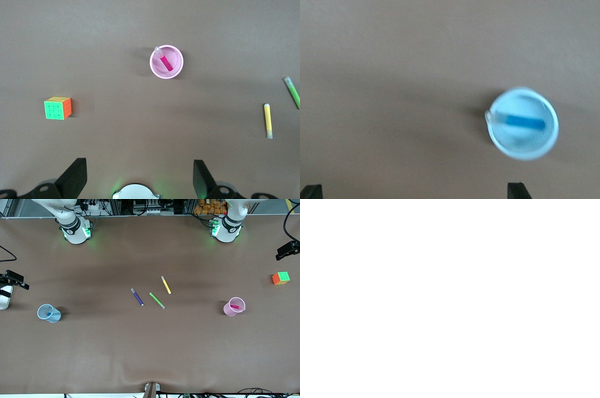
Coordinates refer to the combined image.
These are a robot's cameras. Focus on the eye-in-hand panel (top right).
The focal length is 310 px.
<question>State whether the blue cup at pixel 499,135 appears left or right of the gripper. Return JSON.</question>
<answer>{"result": "right"}</answer>
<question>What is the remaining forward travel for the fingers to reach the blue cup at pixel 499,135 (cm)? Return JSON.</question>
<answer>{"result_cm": 30.3}</answer>
